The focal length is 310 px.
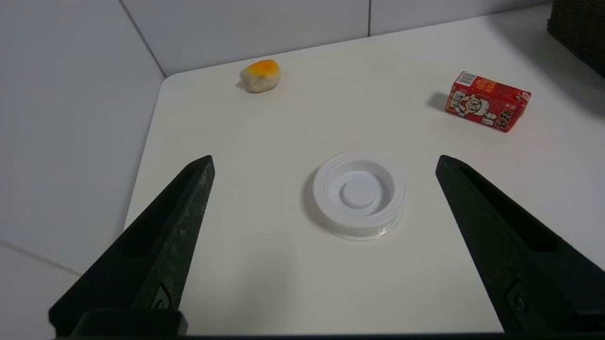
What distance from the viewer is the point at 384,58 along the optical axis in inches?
20.39

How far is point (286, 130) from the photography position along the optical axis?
18.03 inches

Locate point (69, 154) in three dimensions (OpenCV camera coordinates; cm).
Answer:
(-26.0, -1.5, 34.1)

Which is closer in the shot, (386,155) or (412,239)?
(412,239)

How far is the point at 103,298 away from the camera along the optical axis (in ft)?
0.207

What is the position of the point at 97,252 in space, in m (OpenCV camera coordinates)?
(-0.242, 0.102, 0.362)

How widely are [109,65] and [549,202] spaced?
0.590 metres

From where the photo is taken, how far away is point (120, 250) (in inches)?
2.98

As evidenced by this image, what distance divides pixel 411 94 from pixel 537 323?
43.1 cm

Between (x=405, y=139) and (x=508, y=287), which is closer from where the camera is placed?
(x=508, y=287)

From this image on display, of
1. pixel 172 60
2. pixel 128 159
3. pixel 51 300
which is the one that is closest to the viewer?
pixel 51 300

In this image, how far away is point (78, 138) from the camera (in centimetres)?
35.9

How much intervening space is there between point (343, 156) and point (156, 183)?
0.887 ft

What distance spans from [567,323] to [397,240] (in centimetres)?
28.3

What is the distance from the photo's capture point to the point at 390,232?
0.346m

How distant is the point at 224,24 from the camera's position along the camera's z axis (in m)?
0.528

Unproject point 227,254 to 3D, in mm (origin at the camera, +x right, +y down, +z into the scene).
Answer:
(-86, 103, 361)

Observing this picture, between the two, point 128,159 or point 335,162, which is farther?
point 128,159

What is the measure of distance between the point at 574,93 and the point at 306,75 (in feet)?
1.265

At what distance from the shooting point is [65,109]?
0.345m

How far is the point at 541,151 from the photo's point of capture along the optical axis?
14.68 inches

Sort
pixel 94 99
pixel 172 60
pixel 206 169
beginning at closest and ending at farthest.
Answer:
pixel 206 169 → pixel 94 99 → pixel 172 60

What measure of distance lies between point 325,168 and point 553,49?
41.5cm
